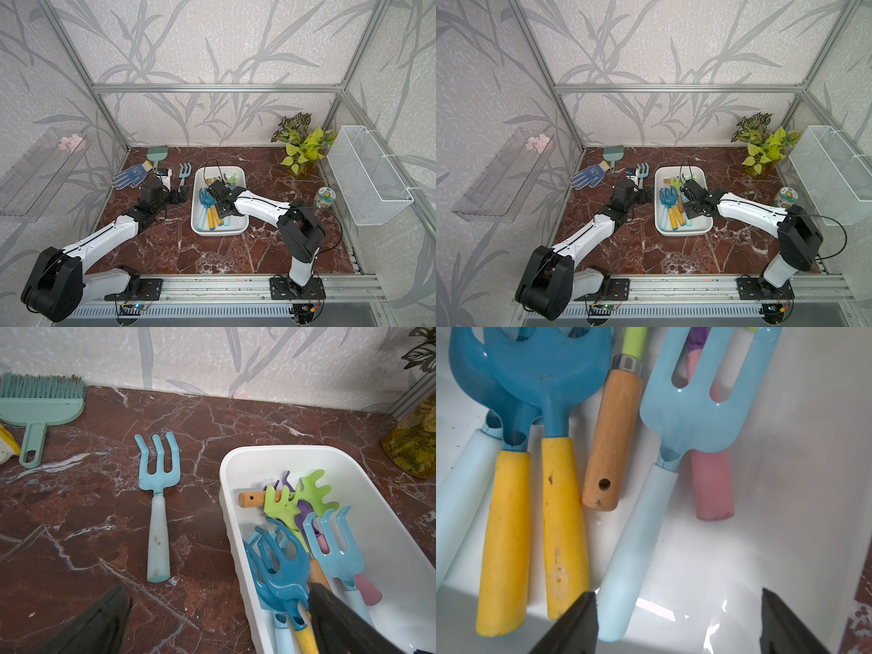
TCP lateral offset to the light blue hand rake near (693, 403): Right 0.009 meters.
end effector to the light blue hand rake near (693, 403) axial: 0.085 meters.
